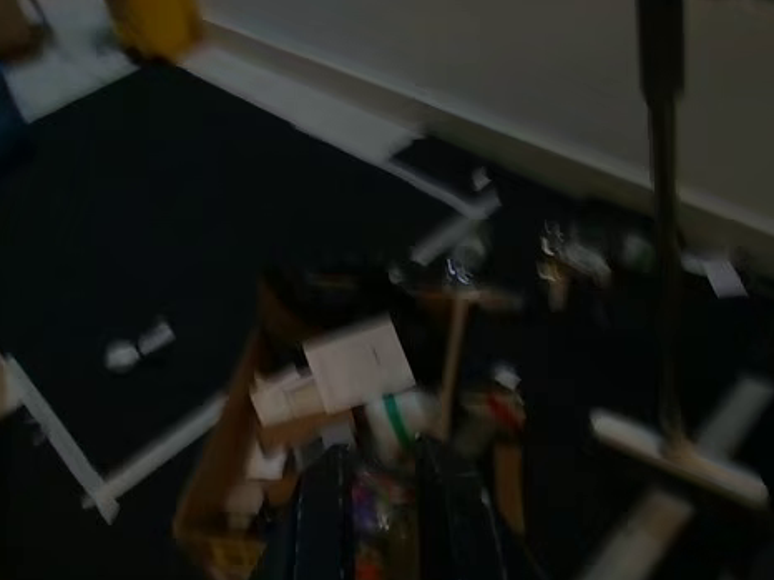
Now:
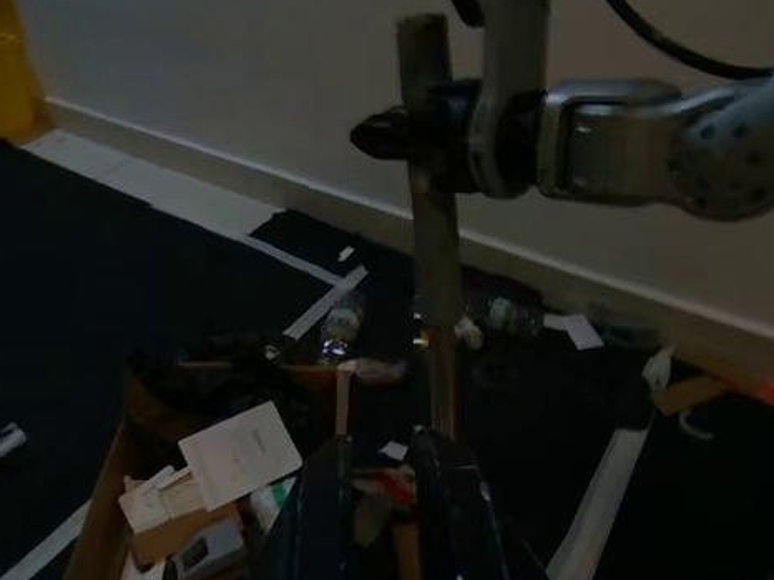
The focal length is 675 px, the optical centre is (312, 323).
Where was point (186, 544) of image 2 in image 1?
[306, 440]
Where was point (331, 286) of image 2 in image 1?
[463, 215]
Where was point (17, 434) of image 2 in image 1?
[167, 333]
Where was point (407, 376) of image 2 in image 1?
[528, 309]
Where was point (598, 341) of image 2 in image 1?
[741, 290]
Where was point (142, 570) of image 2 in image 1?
[267, 458]
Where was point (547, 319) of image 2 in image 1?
[686, 263]
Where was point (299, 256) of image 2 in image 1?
[433, 183]
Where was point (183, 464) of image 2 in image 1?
[307, 370]
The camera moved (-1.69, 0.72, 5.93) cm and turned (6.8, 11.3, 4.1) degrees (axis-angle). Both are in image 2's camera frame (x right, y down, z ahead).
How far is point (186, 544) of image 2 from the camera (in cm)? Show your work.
In image 1: (306, 440)
Lens distortion: small
Without the rotation = (306, 440) rotated by (-6.8, -11.3, -4.1) degrees = (181, 533)
Shift in y = 533 - 544 = -11 px
Pixels from centre = 533 - 323 = 210 px
Depth = (focal length * move down - pixels from centre * move ahead) / shift = (675 * 0.72 - 210 * 5.93) / (-11) = (486 - 1245.3) / (-11) = -759.3 / (-11) = 69.0 cm
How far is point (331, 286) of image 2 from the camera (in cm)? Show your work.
In image 1: (463, 215)
Lens distortion: small
Without the rotation = (463, 215) rotated by (-6.8, -11.3, -4.1) degrees = (321, 292)
Shift in x = 321 - 331 = -10 px
Pixels from centre = 321 - 312 = 9 px
Depth = (focal length * move right - pixels from centre * move ahead) / shift = (675 * (-1.69) - 9 * 5.93) / (-10) = (-1140.75 - 53.37) / (-10) = -1194.12 / (-10) = 119.4 cm
